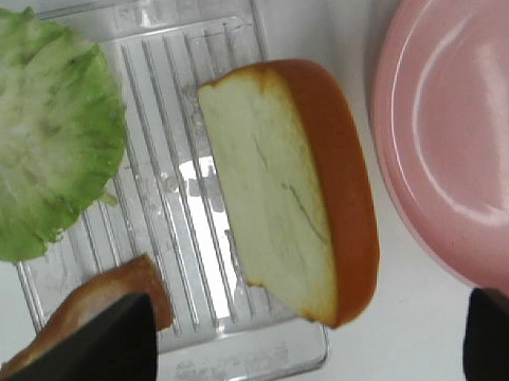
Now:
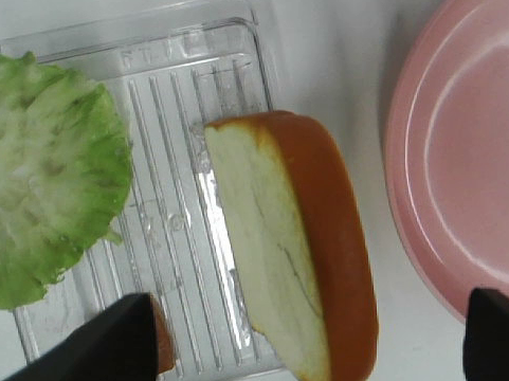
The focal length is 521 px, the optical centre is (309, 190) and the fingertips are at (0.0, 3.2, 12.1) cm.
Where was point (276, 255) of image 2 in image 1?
[280, 196]
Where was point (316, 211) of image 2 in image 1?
[324, 143]
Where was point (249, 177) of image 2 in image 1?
[250, 126]
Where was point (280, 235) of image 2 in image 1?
[285, 174]
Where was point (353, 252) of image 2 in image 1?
[358, 181]
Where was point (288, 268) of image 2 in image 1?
[293, 205]
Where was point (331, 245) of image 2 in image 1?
[338, 174]
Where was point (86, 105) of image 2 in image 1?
[81, 65]
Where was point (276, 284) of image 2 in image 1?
[279, 226]
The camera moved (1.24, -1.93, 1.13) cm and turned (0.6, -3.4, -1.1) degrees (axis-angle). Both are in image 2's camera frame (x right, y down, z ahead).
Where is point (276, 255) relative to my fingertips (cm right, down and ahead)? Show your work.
Same point in image 1: (280, 196)
Lens distortion: small
Corrected for the turn = (280, 196) rotated by (-0.6, 3.4, 1.1) degrees = (311, 201)
Disparity in y = 201 − 255 = -54 px
Pixels from centre = 201 − 190 = 11 px
Depth = (focal length × move down − pixels from centre × move ahead) / disparity = (521 × (-1.93) − 11 × 1.13) / (-54) = (-1005.53 − 12.43) / (-54) = -1017.96 / (-54) = 18.9 cm
Right of the camera = (x − centre x) × depth / focal length = (276 − 309) × 18.9 / 521 = -1.2 cm
Down from the camera = (y − centre y) × depth / focal length = (255 − 190) × 18.9 / 521 = 2.4 cm
Offset = (right, down, depth) − fingertips = (-1.2, 2.4, 18.9) − (0.0, 3.2, 12.1) = (-1.2, -0.8, 6.8) cm
Is that point where the fingertips would close? no
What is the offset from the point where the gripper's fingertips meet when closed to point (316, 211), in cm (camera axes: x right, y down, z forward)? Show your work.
Same point in image 1: (324, 143)
Lens distortion: small
Corrected for the turn = (324, 143) rotated by (-0.6, 3.4, 1.1) degrees = (356, 149)
Disparity in y = 149 − 211 = -62 px
Pixels from centre = 149 − 190 = -41 px
Depth = (focal length × move down − pixels from centre × move ahead) / disparity = (521 × (-1.93) − (-41) × 1.13) / (-62) = (-1005.53 − (-46.33)) / (-62) = -959.2 / (-62) = 15.5 cm
Right of the camera = (x − centre x) × depth / focal length = (316 − 309) × 15.5 / 521 = 0.2 cm
Down from the camera = (y − centre y) × depth / focal length = (211 − 190) × 15.5 / 521 = 0.6 cm
Offset = (right, down, depth) − fingertips = (0.2, 0.6, 15.5) − (0.0, 3.2, 12.1) = (0.2, -2.6, 3.4) cm
Is that point where the fingertips would close? no
